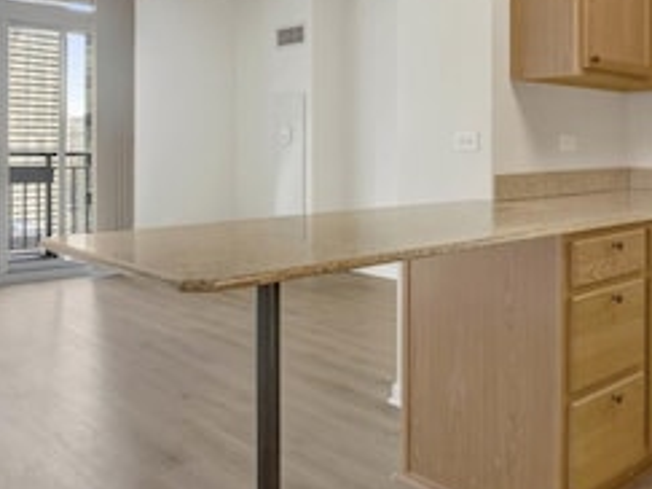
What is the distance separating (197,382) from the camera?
3.71m

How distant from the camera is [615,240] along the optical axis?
2201mm

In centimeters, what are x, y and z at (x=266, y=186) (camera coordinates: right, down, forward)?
(-56, -63, 724)

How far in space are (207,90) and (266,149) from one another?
899 millimetres

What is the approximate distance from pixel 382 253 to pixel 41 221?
19.3 feet

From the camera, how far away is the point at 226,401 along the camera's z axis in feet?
11.3

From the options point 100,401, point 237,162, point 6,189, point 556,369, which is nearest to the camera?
point 556,369

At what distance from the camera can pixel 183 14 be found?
702cm

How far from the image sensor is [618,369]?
2279 mm

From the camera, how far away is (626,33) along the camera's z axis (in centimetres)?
277

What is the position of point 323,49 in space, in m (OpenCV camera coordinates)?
(0.00, -1.89, 6.58)

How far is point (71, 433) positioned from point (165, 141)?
4386 millimetres

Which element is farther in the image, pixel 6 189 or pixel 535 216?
pixel 6 189

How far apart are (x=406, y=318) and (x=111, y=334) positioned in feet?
8.75

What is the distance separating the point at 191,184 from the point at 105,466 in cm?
476

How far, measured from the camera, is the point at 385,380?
3.61 meters

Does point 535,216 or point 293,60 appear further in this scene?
point 293,60

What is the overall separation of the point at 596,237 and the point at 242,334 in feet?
9.25

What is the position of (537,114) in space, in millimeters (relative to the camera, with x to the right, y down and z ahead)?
(937, -577, 2956)

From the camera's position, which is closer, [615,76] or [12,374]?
[615,76]

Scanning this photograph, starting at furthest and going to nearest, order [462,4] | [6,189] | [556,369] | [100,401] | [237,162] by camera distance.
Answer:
[237,162], [6,189], [100,401], [462,4], [556,369]

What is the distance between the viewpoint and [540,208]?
247cm

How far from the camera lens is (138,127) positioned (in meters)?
6.90
